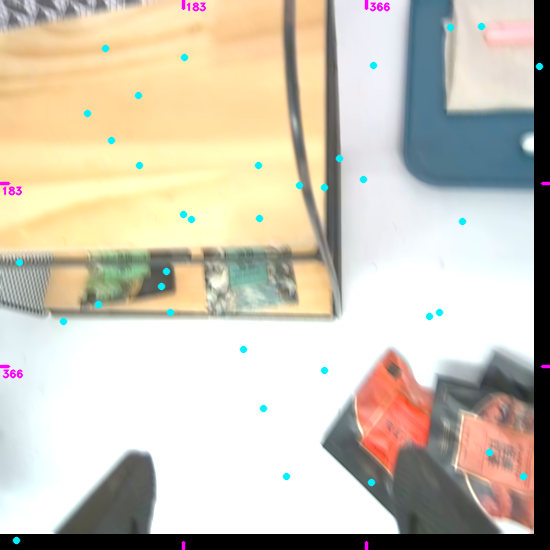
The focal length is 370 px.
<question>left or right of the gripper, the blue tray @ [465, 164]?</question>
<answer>right</answer>
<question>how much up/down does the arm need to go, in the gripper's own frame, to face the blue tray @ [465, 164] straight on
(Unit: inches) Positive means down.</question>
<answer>-0.2</answer>
